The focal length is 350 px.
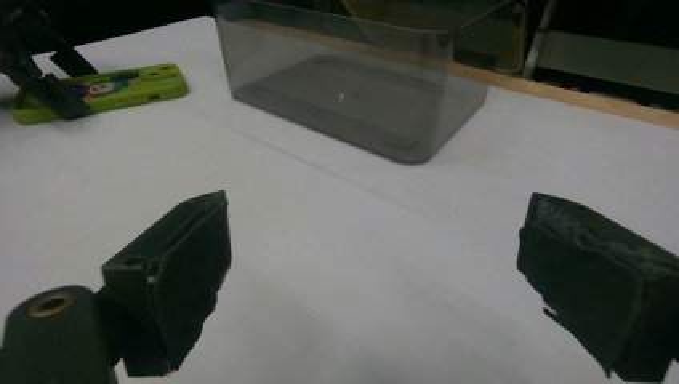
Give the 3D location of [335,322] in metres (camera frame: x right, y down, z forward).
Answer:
(-0.002, 0.064, 0.170)

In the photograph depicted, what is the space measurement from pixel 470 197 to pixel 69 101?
13.78 inches

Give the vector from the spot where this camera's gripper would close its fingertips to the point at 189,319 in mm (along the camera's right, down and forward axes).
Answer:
(-40, 20, -39)

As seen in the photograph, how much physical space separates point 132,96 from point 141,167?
0.121 m

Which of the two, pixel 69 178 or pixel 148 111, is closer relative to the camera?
pixel 69 178

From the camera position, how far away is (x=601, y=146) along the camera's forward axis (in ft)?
0.960

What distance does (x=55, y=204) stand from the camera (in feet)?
0.773

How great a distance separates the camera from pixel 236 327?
0.168 metres

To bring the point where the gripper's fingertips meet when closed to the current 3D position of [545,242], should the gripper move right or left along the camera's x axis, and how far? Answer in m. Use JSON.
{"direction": "right", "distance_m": 0.039}

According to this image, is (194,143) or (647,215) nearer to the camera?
(647,215)

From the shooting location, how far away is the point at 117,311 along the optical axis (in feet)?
0.204

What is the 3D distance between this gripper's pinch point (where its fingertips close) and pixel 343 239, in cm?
10.1

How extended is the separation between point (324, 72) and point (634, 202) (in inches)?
9.34

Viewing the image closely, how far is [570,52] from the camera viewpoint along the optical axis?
139.8 cm

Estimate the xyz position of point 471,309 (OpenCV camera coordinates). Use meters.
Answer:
(0.067, 0.060, 0.175)

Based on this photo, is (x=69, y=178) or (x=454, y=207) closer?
(x=454, y=207)

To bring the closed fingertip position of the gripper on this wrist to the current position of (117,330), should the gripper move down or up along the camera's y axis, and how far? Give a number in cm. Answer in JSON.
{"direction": "down", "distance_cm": 1.9}

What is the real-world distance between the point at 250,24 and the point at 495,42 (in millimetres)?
208

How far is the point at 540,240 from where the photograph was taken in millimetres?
82

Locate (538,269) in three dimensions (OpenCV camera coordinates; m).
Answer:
(0.048, 0.019, 0.083)

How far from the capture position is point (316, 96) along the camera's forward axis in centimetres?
28.5

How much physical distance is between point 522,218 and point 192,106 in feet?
1.020

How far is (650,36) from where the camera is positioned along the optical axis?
1266 mm

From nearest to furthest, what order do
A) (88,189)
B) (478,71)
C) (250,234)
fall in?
(250,234)
(88,189)
(478,71)

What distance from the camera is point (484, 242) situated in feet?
0.683

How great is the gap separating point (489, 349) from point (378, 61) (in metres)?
0.182

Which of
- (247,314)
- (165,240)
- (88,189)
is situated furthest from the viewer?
(88,189)
